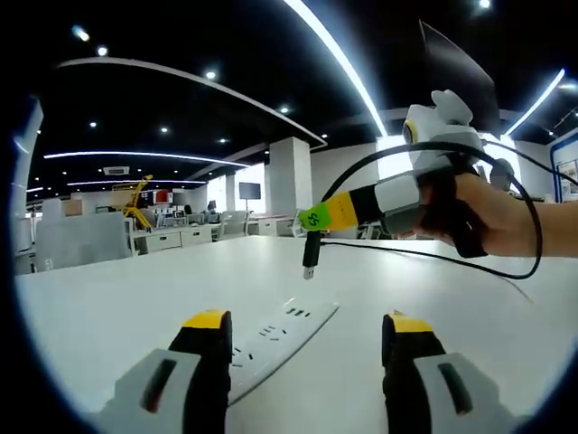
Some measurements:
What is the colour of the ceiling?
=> The ceiling is black.
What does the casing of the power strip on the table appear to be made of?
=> The casing of the power strip appears to be made of plastic.
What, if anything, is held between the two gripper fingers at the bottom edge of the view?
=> The two gripper fingers at the bottom edge are not holding anything.
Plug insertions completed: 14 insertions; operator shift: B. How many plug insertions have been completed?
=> 14 insertions
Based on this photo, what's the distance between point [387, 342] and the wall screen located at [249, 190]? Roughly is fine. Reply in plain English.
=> distance from point [387, 342] to the wall screen located at [249, 190] is roughly 4.1 m
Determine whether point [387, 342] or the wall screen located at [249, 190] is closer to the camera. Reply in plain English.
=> Between the wall screen located at [249, 190] and point [387, 342], the nearer to the camera turns out to be point [387, 342].
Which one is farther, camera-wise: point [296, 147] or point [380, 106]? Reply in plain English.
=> Between point [296, 147] and point [380, 106], the one lying at greater depth is point [296, 147].
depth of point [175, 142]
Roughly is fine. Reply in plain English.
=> Looking through the camera, point [175, 142] is about 3.6 m away.
